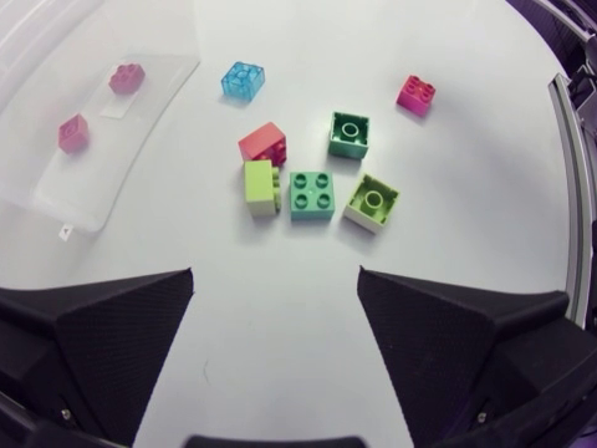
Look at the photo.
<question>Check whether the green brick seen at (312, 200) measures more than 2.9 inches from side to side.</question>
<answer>nope</answer>
